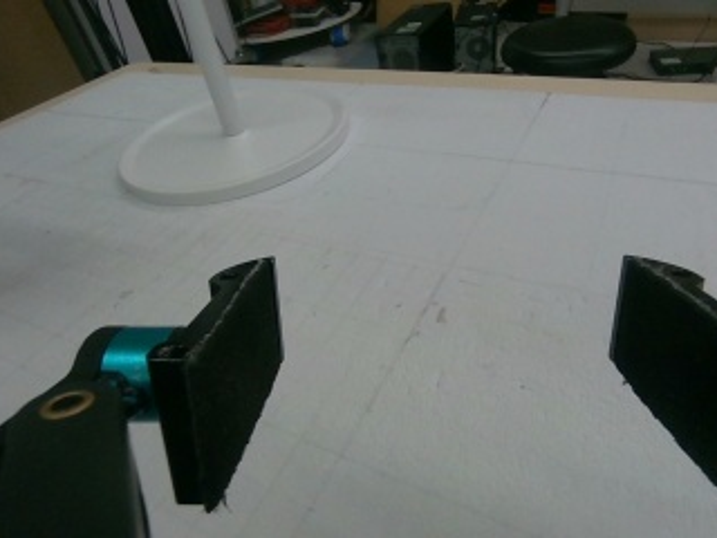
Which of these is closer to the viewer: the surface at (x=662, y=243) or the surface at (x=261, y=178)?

surface at (x=662, y=243)

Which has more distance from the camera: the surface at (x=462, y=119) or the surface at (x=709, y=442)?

surface at (x=462, y=119)

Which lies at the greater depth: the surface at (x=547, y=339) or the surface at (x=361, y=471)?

surface at (x=547, y=339)

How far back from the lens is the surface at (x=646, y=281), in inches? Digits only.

3.4

